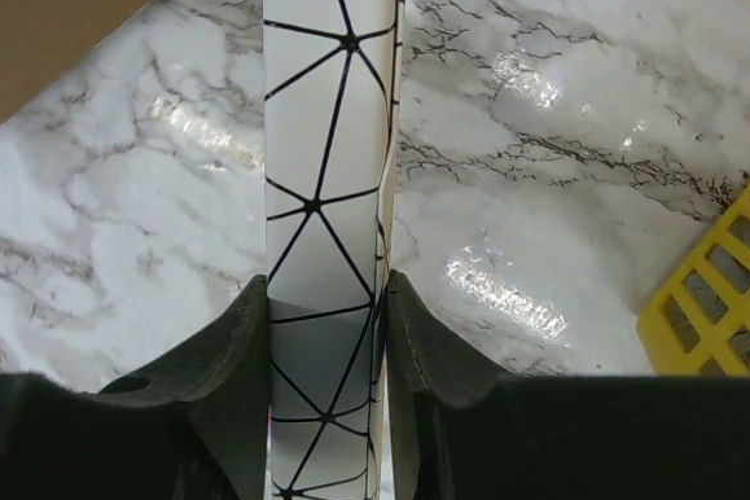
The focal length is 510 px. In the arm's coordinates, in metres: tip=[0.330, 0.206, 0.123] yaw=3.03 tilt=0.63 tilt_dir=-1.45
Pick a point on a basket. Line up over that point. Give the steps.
Basket: at (702, 324)
Spot straight below the gripper: (332, 284)
Error right in the image ≈ 0.129 m
Error up in the image ≈ -0.031 m
Image right, in the arm's axes = (cos(yaw), sin(yaw)) = (cos(3.03), sin(3.03)) = (-0.994, 0.111)
Image up, in the arm's axes = (-sin(yaw), cos(yaw)) = (-0.111, -0.994)
Move = error right × image right + error up × image up = 0.129 × (-0.994, 0.111) + (-0.031) × (-0.111, -0.994) = (-0.125, 0.045) m
Target = tip + move = (0.330, 0.206) + (-0.125, 0.045) = (0.205, 0.251) m
Distance to move = √((-0.125)² + 0.045²) = 0.133 m
Lined up before moving (within 0.02 m)? 0.133 ≥ 0.02, so no
